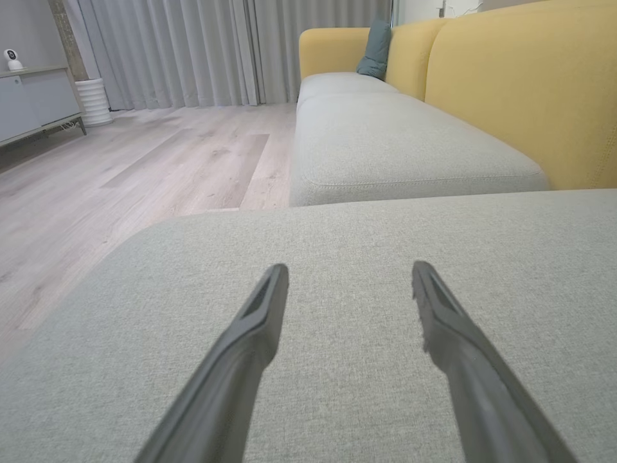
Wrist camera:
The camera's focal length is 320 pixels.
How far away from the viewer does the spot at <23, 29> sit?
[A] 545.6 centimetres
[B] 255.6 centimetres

B

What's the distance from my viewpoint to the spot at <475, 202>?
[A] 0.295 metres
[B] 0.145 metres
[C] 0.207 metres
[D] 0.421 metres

D

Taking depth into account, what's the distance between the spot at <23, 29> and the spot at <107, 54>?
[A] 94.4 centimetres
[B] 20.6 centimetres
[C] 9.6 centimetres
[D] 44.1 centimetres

A

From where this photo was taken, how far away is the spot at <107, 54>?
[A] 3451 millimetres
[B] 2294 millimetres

A

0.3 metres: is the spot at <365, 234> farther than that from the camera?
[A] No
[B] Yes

B

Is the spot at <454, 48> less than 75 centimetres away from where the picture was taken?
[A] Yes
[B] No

B

